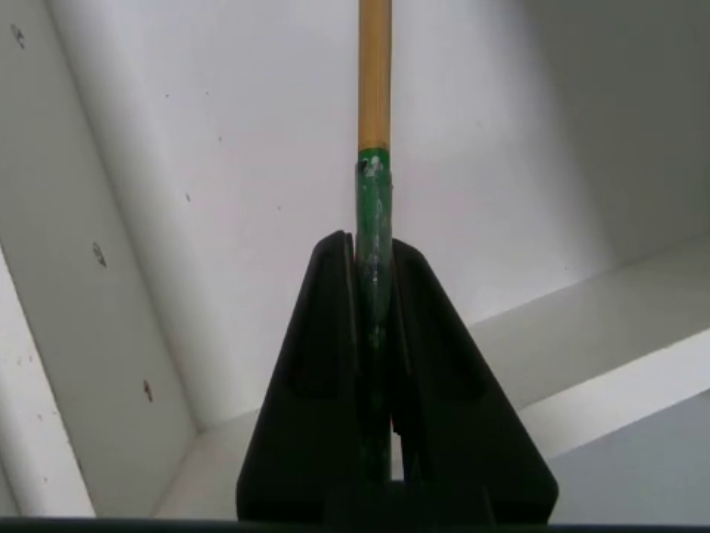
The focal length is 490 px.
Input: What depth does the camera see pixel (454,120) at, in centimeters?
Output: 28.8 cm
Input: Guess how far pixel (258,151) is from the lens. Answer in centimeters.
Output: 27.3 cm
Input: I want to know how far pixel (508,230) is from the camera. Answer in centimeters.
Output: 28.8 cm
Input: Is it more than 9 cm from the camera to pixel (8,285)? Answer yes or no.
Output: Yes
